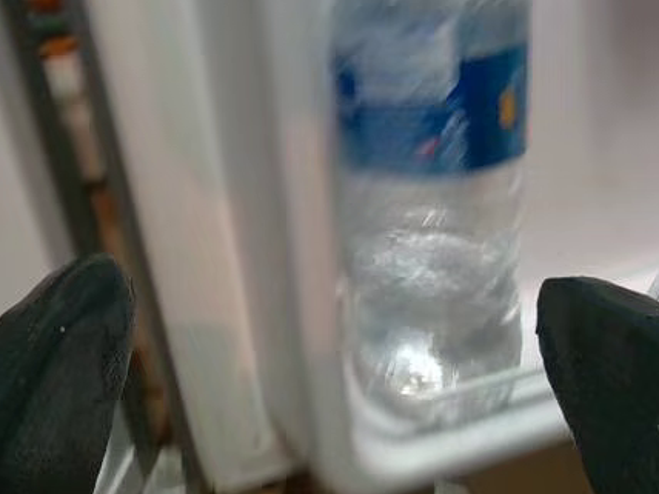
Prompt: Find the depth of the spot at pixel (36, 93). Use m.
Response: 0.200 metres

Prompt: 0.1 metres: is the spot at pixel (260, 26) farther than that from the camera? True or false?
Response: true

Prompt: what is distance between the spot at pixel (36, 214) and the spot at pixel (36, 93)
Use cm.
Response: 4.3 centimetres

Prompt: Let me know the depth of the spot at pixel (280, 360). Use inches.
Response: 9.5 inches

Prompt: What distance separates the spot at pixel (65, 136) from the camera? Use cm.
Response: 21.0 centimetres

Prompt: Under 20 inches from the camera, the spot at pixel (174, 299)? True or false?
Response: true

